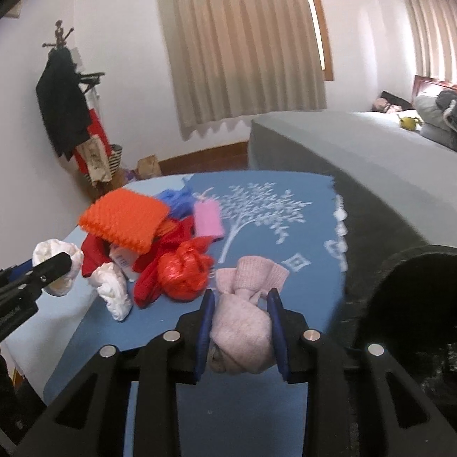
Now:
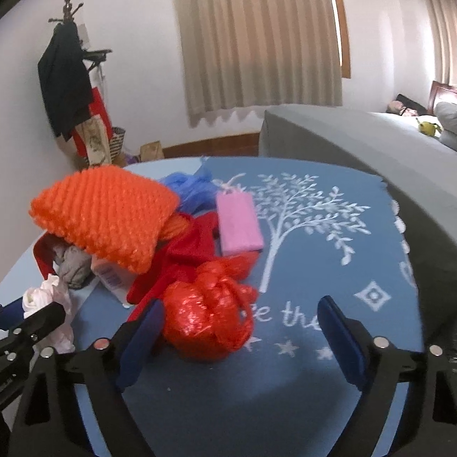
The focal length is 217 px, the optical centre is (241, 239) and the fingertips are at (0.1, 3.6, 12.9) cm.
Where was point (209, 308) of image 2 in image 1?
[182, 265]
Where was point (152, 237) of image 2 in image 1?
[151, 233]
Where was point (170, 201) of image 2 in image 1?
[163, 211]
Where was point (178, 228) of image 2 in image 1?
[169, 228]
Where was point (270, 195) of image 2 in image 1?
[235, 200]
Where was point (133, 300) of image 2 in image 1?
[137, 269]
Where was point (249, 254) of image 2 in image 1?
[206, 237]
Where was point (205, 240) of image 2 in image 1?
[185, 234]
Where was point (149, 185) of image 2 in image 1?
[149, 200]
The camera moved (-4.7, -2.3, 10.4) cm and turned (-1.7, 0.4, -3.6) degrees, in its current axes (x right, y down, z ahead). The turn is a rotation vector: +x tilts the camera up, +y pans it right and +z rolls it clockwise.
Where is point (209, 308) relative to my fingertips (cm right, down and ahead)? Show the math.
In image 1: (182, 265)
Lens distortion: small
With the camera's turn undone = (182, 265) rotated by (1.7, -0.4, 3.6) degrees = (179, 255)
Shift in y = 255 − 308 = -53 px
Pixels from centre = 255 − 239 = 16 px
Depth = (focal length × move down − pixels from centre × move ahead) / shift = (217 × (-2.3) − 16 × 10.4) / (-53) = (-499.1 − 166.4) / (-53) = -665.5 / (-53) = 12.6 cm
Right of the camera ≈ -1.9 cm
Down from the camera ≈ 4.2 cm
Offset = (right, down, depth) − fingertips = (-1.9, 4.2, 12.6) − (0.1, 3.6, 12.9) = (-2.0, 0.6, -0.3) cm
Would the fingertips close on that exact spot? maybe
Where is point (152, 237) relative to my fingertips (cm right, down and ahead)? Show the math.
In image 1: (151, 233)
Lens distortion: too large to triangulate
Depth by eye ≈ 14.9 cm
Right of the camera ≈ -6.5 cm
Down from the camera ≈ -0.1 cm
Offset = (right, down, depth) − fingertips = (-6.5, -0.1, 14.9) − (0.1, 3.6, 12.9) = (-6.6, -3.7, 2.0) cm
Would the fingertips close on that exact spot? no
